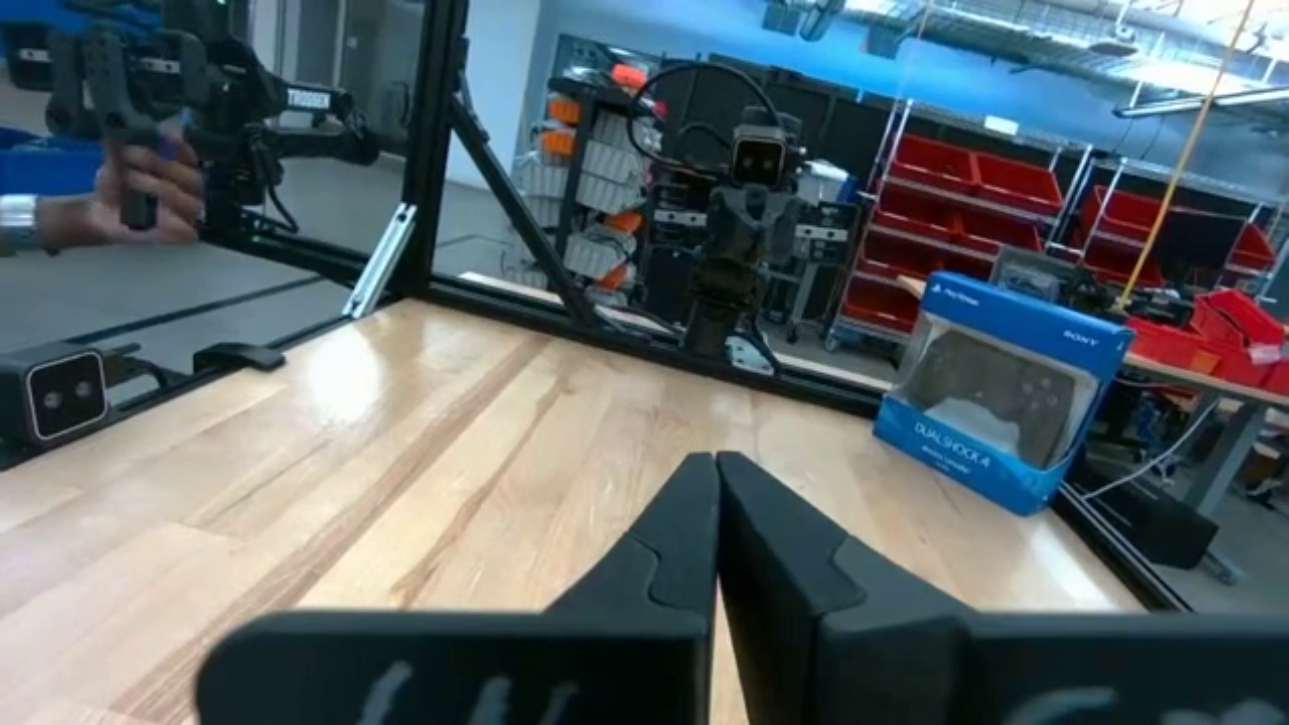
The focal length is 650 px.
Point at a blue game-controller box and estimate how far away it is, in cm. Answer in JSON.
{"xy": [1010, 365], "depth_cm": 59.9}
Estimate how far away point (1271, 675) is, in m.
0.03
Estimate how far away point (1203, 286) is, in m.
3.58
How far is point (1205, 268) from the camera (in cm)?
354.4
